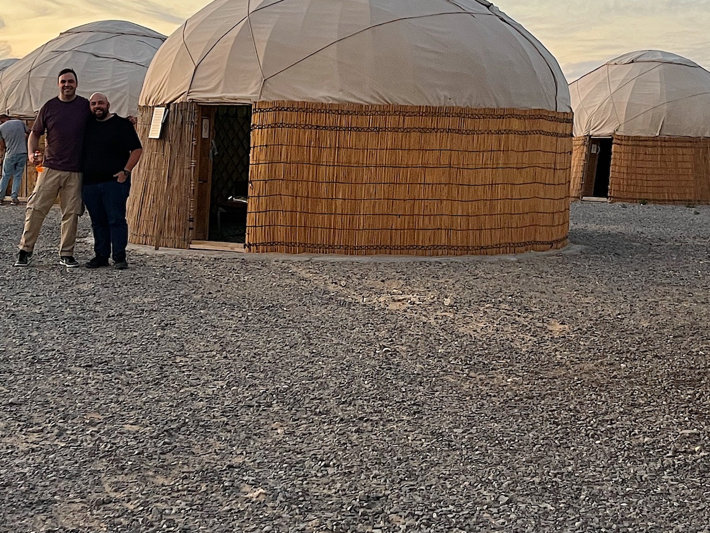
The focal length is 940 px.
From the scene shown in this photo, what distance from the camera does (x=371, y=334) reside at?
5015mm

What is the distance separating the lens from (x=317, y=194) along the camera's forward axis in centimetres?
799

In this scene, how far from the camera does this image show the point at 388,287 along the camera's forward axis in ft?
21.6

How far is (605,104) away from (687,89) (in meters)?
1.57

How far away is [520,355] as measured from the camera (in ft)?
15.0

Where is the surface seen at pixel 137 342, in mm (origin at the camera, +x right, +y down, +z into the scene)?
(-1070, 372, 4640)

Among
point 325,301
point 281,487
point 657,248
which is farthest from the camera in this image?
point 657,248

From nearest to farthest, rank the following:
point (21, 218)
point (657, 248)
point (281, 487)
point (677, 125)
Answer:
1. point (281, 487)
2. point (657, 248)
3. point (21, 218)
4. point (677, 125)

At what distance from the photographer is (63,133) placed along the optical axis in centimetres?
691

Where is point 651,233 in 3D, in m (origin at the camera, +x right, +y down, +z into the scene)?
(3.64, -0.41, 11.58)

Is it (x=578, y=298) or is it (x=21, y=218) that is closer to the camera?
(x=578, y=298)

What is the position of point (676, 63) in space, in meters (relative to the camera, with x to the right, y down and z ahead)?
(6.40, -4.04, 18.59)

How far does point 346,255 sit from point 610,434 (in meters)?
4.88

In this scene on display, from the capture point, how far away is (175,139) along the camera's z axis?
8.38 m

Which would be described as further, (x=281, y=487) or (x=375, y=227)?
(x=375, y=227)

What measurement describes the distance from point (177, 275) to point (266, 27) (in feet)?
8.76

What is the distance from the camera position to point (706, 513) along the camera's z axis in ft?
8.72

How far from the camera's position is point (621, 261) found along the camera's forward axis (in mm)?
8488

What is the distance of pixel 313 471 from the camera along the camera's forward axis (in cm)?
293

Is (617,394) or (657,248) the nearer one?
(617,394)

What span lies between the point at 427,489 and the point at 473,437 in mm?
544

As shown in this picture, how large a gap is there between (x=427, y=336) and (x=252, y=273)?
7.96ft

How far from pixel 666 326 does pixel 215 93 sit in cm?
451
